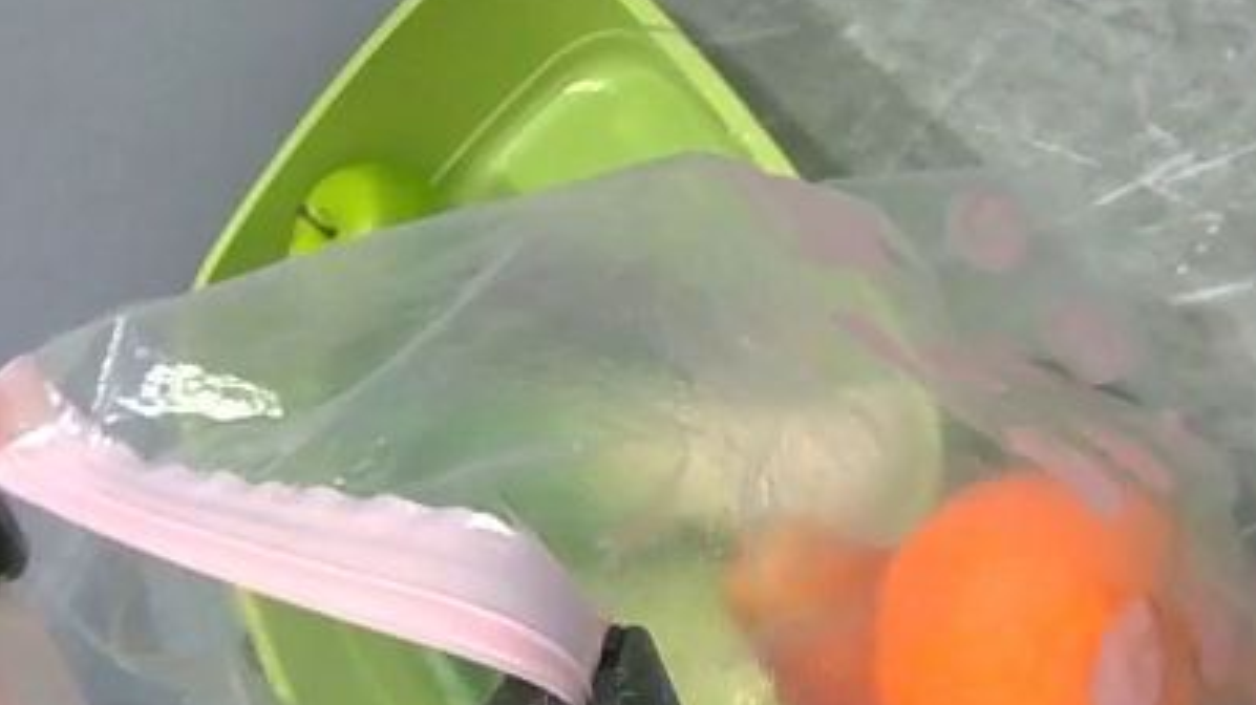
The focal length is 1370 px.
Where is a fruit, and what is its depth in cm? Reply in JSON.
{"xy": [376, 184], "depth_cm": 61.0}
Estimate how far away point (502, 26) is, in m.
0.595
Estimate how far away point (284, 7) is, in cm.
63.5
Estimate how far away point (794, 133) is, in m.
0.543
